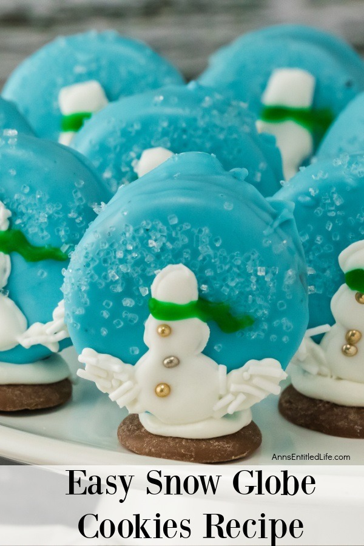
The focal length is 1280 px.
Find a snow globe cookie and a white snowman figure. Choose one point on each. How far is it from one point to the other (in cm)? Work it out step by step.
Snow globe cookie: at (189, 307), depth ≈ 25.6 cm
White snowman figure: at (181, 373), depth ≈ 26.0 cm
Gap in the image plane ≈ 1.4 cm
Depth gap = 26.0 - 25.6 = 0.4 cm
Total distance = √(gap in the image plane² + depth gap²) = √(1.4² + 0.4²) = 1.5 cm
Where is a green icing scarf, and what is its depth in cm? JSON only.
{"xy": [200, 313], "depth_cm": 25.7}
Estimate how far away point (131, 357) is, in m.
0.261
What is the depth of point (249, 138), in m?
0.326
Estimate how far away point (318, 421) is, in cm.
28.4
